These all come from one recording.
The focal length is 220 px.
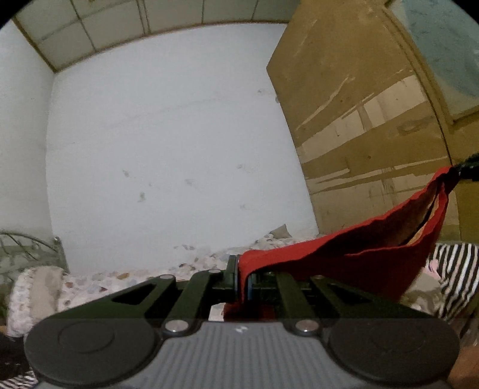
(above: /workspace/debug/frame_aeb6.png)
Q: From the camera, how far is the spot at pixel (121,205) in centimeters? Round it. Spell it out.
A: one hundred sixty-one centimetres
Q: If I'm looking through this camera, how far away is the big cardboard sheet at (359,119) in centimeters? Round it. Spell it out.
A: one hundred five centimetres
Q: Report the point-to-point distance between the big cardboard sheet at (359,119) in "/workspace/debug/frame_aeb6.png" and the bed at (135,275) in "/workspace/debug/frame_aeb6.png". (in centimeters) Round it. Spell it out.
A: one hundred forty centimetres
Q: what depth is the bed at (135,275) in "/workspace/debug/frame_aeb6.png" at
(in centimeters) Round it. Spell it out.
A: eighty-eight centimetres
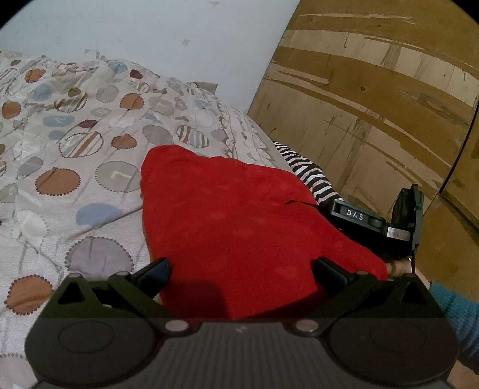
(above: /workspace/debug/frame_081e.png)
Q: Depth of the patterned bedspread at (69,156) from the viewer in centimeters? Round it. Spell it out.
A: twenty-four centimetres
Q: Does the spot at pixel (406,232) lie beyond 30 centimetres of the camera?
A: no
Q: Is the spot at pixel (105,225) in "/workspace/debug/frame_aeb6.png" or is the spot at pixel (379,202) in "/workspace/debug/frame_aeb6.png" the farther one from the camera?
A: the spot at pixel (105,225) in "/workspace/debug/frame_aeb6.png"
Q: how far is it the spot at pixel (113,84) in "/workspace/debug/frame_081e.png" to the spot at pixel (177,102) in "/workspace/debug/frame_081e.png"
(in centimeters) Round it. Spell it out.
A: eighteen centimetres
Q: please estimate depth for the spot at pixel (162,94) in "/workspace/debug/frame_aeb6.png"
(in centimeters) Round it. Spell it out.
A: one hundred seventy-three centimetres
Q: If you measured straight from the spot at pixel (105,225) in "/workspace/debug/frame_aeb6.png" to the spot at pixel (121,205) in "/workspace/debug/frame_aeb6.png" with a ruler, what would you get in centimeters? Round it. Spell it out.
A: twenty-two centimetres
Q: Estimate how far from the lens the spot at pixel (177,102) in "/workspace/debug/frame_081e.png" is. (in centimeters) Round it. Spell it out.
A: fifty-three centimetres
